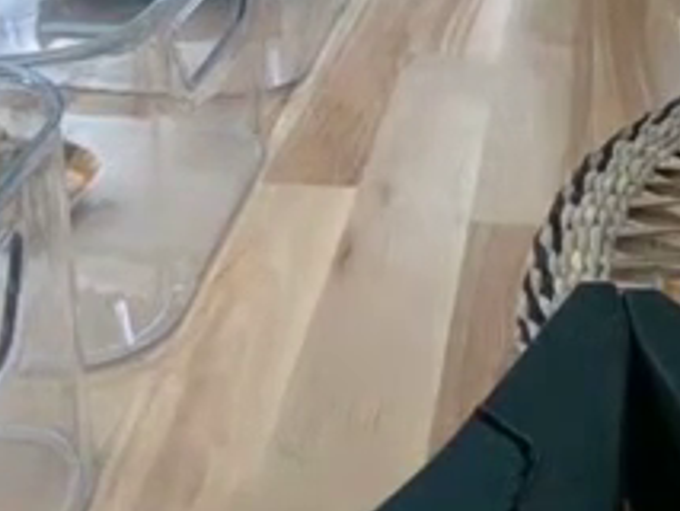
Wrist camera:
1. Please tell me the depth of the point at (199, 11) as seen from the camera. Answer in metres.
I'd say 0.330 metres.
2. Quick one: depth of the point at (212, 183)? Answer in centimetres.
Approximately 37.7 centimetres.
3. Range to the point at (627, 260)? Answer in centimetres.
It's roughly 32.9 centimetres from the lens.
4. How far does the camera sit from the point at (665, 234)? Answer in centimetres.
Roughly 34.3 centimetres from the viewpoint.
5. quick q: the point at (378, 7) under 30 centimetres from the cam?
nope
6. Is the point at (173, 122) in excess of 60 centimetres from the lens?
nope
